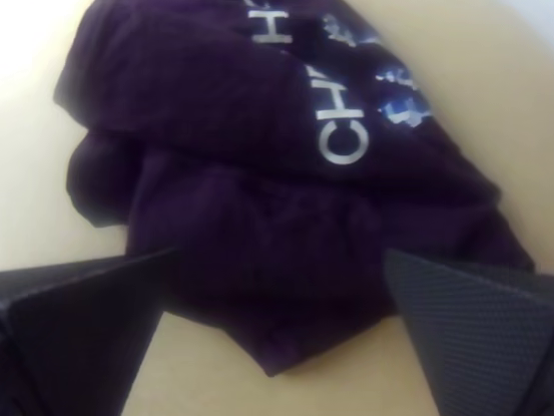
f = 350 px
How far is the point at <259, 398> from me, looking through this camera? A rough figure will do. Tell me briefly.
Somewhere near 8 inches.
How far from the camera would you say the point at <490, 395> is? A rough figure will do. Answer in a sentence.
It's about 2 inches away.
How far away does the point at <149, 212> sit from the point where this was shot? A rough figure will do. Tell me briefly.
Around 7 inches.
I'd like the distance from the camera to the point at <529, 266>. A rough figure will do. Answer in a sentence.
It's roughly 8 inches from the lens.
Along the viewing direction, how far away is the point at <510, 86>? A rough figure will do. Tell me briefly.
About 12 inches from the camera.
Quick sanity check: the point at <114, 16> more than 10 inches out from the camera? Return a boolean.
False
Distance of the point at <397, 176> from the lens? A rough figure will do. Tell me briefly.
Estimated at 7 inches.
